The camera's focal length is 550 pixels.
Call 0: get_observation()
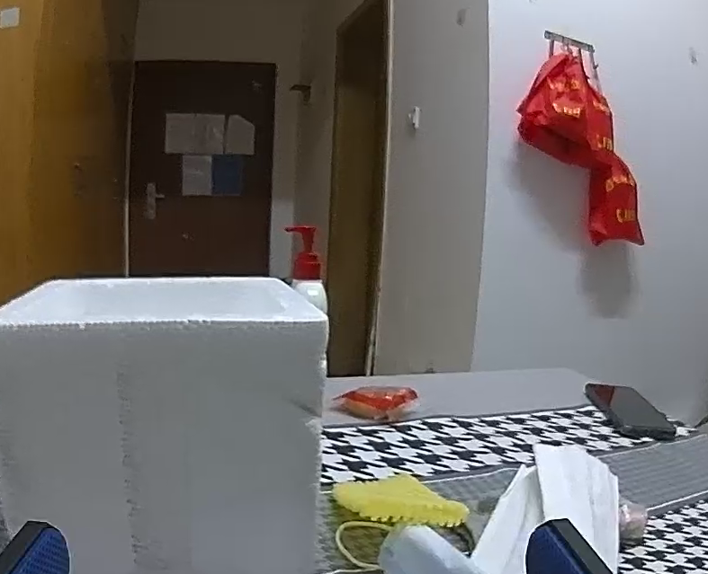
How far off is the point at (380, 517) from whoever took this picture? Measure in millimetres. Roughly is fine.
about 343 mm
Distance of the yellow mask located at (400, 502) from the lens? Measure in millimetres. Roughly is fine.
about 354 mm
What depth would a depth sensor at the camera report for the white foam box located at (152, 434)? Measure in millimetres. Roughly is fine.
about 250 mm
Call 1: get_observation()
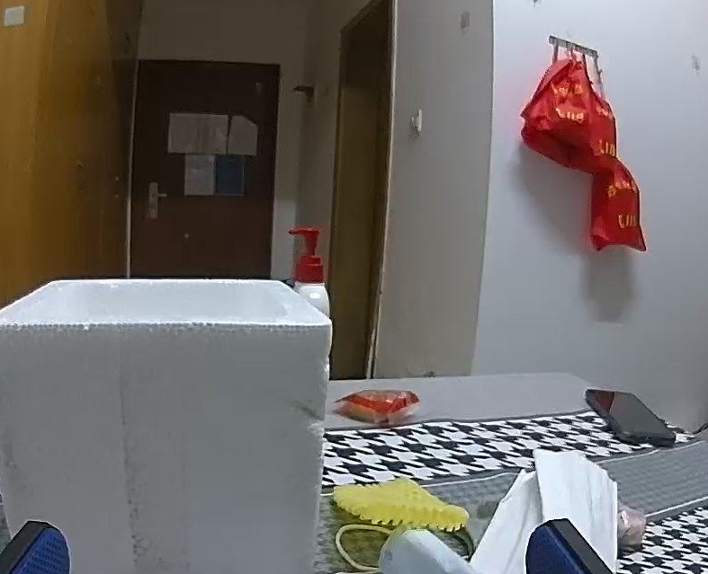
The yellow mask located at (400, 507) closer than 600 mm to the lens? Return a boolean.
true
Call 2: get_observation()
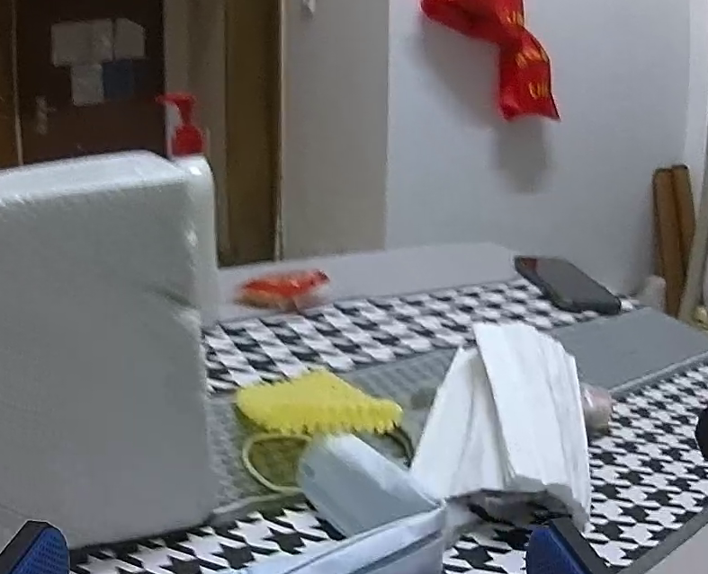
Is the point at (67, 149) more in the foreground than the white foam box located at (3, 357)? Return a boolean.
false
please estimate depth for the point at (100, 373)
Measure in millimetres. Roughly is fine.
about 193 mm
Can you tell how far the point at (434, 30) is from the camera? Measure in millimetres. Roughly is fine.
about 1473 mm
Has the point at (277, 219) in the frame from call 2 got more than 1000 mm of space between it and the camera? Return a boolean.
true
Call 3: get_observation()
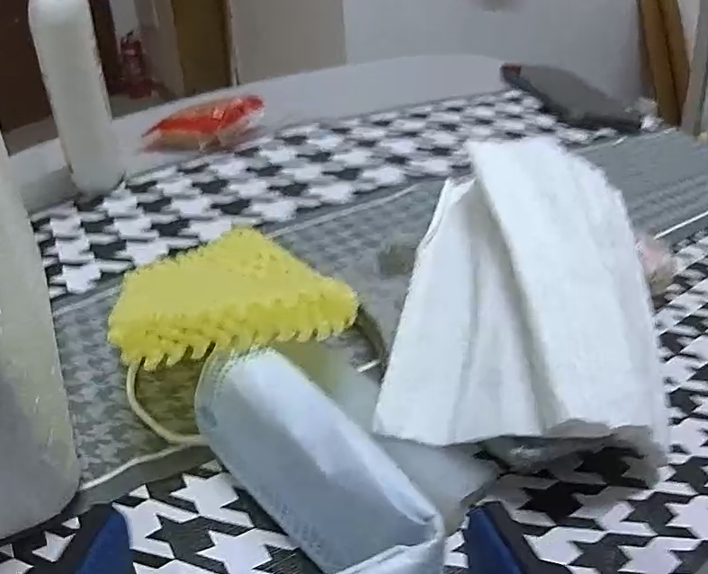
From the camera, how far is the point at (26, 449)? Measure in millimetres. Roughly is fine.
about 123 mm
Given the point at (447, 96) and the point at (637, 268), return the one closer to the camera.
the point at (637, 268)
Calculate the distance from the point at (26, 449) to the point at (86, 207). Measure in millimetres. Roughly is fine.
about 227 mm
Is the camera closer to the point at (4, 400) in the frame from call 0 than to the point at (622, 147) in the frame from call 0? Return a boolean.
true
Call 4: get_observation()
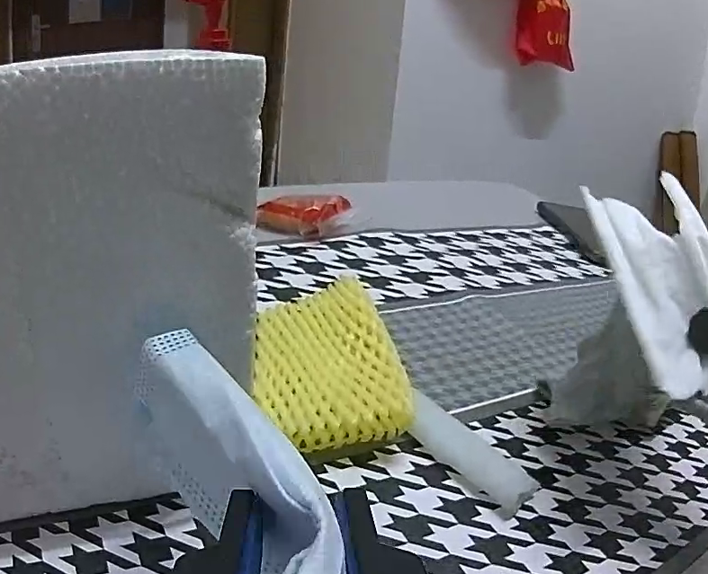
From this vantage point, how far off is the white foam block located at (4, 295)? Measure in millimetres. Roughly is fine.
about 137 mm
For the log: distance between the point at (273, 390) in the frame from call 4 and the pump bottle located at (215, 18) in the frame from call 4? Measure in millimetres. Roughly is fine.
about 285 mm
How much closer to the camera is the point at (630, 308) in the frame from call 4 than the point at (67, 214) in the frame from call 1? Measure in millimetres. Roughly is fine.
1562 mm
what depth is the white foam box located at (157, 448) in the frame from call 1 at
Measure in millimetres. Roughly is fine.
about 253 mm
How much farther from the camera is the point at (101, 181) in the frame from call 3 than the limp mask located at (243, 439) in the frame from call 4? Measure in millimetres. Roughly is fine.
212 mm
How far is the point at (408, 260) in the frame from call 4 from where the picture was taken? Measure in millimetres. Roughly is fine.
about 453 mm
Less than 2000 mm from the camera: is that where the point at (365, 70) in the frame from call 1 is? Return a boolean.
false
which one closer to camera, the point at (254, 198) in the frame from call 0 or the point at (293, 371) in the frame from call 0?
the point at (293, 371) in the frame from call 0
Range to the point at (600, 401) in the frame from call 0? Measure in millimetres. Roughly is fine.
about 642 mm
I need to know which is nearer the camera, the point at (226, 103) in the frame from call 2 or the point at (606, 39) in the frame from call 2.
the point at (606, 39) in the frame from call 2
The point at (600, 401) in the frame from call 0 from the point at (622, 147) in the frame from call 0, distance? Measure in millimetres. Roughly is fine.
about 1371 mm
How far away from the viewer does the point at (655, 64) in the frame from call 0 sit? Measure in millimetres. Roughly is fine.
about 1715 mm
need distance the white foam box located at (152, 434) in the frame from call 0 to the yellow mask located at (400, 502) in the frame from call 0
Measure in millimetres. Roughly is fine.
about 183 mm
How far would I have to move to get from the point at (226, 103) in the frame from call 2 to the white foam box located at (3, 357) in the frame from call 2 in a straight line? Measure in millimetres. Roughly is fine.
about 2856 mm
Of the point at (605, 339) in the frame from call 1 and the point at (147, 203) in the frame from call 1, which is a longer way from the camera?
the point at (147, 203) in the frame from call 1
